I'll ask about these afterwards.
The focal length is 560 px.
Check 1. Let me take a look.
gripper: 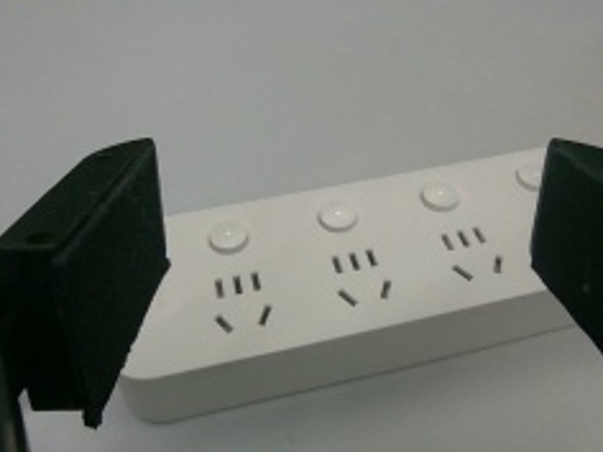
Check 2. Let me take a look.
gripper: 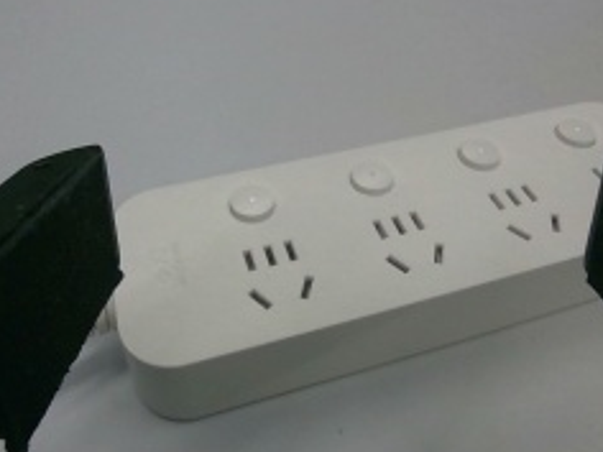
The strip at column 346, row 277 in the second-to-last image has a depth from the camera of 19.4 cm.
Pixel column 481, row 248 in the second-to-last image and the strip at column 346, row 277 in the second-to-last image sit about 5.1 cm from each other.
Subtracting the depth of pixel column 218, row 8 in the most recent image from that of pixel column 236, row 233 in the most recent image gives -17.0 cm.
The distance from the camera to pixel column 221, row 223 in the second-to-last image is 20.9 cm.
